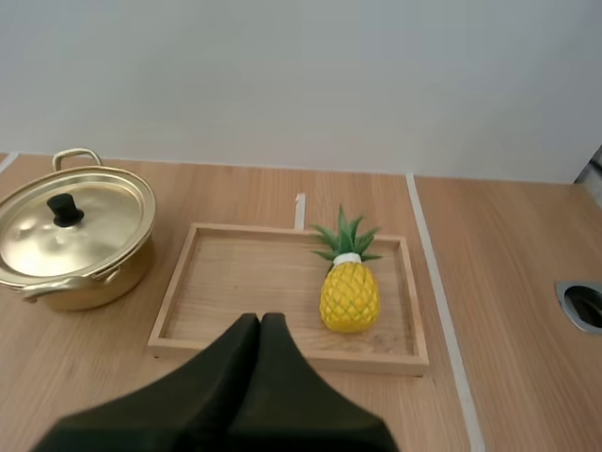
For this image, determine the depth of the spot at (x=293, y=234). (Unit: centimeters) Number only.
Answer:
43.7
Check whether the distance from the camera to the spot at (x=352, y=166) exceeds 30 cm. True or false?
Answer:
true
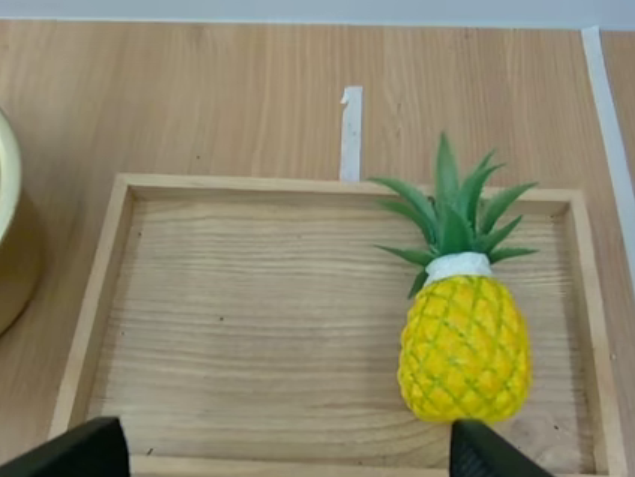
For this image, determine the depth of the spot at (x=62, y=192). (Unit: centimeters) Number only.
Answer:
36.0
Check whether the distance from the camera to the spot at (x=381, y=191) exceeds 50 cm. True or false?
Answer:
false
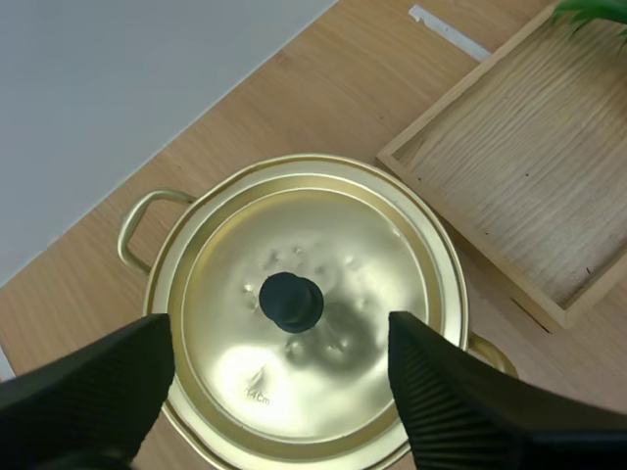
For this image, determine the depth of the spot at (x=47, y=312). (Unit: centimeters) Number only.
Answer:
30.3
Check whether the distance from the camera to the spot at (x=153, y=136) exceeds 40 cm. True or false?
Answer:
false
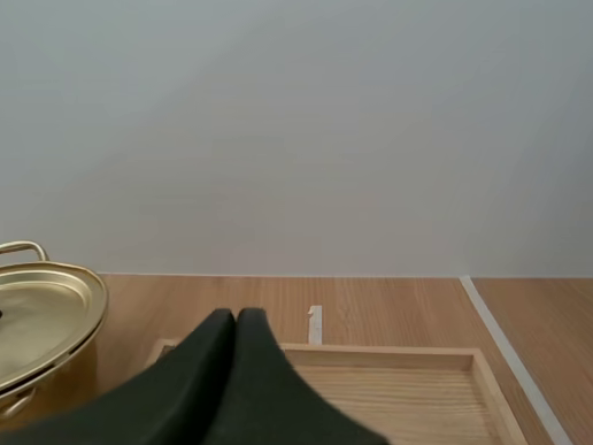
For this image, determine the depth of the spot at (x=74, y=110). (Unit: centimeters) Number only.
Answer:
44.6
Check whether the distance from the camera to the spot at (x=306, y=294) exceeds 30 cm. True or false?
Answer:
true
